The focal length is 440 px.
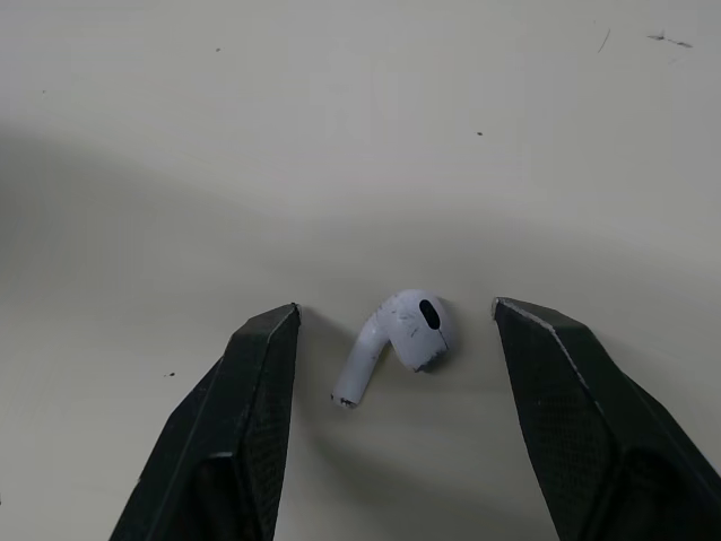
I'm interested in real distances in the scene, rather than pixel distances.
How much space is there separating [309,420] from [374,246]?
4.3 centimetres

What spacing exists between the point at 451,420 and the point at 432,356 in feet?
0.049

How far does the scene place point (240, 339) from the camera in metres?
0.075

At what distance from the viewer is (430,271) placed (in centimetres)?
10.3

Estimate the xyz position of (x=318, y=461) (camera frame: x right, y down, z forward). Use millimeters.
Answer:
(-9, 41, 95)

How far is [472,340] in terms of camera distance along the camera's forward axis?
0.100 m

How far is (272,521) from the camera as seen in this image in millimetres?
73

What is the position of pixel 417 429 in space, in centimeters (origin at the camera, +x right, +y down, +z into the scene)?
(1.2, 3.5, 9.5)

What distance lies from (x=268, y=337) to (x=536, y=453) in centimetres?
5.3

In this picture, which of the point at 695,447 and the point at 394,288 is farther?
the point at 394,288

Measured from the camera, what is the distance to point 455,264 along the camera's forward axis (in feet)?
0.339

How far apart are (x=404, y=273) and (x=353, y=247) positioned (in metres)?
0.014

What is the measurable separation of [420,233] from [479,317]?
0.079 ft

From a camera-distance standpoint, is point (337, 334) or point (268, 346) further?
point (337, 334)

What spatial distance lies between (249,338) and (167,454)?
22 mm

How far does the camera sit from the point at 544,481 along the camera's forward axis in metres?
0.078

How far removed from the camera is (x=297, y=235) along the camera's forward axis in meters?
0.109

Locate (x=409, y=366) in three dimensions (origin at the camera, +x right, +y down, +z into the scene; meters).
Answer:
(0.011, 0.021, 0.095)

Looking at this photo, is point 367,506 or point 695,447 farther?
point 367,506

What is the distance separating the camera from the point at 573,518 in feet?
0.225

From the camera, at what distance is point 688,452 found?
0.061 metres
